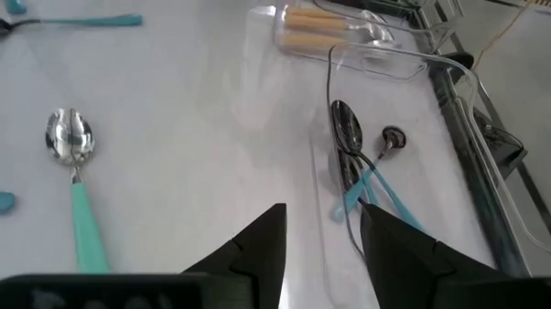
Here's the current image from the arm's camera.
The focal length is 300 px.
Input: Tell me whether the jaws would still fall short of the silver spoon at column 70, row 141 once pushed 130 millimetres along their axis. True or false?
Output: True.
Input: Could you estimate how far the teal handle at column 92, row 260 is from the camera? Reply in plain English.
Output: Maybe 239 millimetres.
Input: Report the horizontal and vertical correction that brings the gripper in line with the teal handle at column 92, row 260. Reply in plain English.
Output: Shift 174 millimetres to the left and 100 millimetres down.
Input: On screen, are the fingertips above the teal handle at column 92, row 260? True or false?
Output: True.
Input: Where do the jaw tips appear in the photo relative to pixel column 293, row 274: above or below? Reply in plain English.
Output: In the photo, the jaw tips are above pixel column 293, row 274.
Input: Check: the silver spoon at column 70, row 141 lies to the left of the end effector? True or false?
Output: True.
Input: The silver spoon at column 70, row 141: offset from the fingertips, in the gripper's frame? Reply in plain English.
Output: Measured from the fingertips in the tool frame, the silver spoon at column 70, row 141 lies 233 millimetres to the left, 23 millimetres down and 186 millimetres forward.
